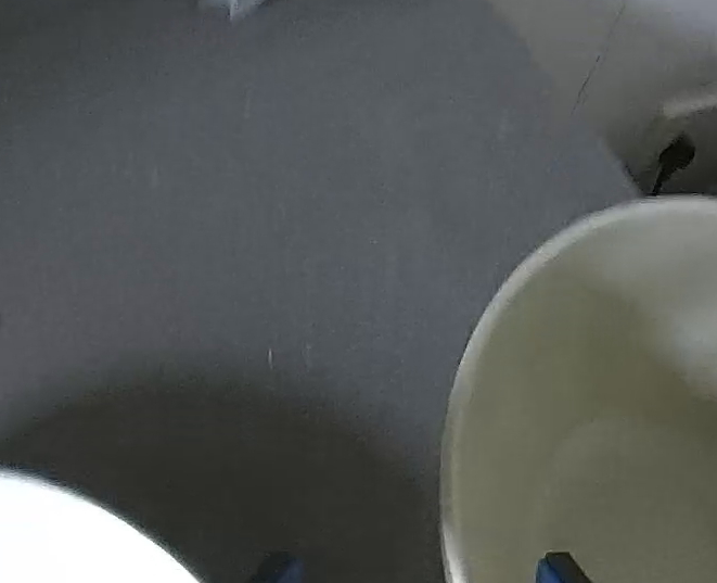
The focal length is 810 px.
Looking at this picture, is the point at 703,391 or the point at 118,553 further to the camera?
the point at 703,391

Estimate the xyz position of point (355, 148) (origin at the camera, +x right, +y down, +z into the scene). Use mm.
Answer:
(-1, -49, 270)

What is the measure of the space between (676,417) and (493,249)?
8.1 centimetres

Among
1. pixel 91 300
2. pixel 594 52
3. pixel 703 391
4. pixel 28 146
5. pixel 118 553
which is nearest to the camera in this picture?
pixel 118 553

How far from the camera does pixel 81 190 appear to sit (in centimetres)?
24.8

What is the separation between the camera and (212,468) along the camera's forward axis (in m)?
0.212

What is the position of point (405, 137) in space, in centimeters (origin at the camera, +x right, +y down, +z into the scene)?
(1.6, -5.3, 27.6)

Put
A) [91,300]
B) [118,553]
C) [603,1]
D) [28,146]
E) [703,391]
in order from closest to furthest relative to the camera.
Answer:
[118,553]
[703,391]
[91,300]
[28,146]
[603,1]

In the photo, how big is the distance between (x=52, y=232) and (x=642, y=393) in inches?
7.17

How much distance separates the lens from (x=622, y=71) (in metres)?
0.544

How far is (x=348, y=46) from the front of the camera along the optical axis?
29.4cm

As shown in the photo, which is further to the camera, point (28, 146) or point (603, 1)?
point (603, 1)

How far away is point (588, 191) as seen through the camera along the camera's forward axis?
276 millimetres

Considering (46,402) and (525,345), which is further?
(46,402)

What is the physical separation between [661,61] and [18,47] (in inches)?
17.81

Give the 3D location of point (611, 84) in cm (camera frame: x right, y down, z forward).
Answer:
(18.0, -15.3, 55.1)

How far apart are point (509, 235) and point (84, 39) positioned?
0.562 ft

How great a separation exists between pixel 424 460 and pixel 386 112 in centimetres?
12.6

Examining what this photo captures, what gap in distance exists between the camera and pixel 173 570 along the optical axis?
0.167 meters

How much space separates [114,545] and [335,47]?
19.8 centimetres

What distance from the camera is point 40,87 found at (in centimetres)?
26.7

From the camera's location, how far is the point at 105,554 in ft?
0.552

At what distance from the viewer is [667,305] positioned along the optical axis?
19.8 centimetres
